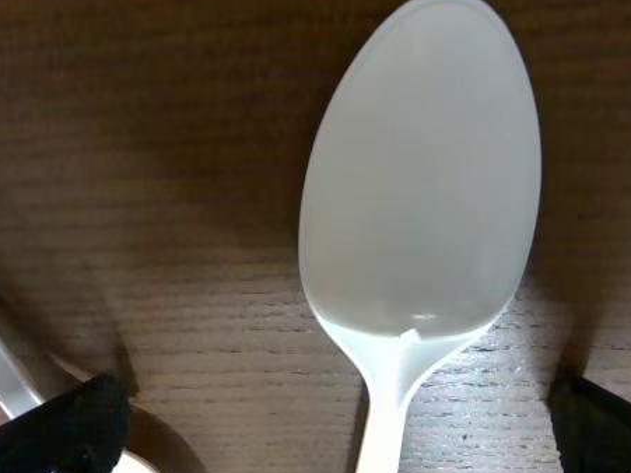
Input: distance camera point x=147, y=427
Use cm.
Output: 11 centimeters
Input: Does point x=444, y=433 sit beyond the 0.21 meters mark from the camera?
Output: no
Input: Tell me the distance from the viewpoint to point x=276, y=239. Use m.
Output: 0.08 meters
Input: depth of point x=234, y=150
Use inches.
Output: 3 inches
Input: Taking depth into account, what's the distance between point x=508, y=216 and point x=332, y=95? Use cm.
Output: 3 centimeters
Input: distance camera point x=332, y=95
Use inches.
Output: 3 inches
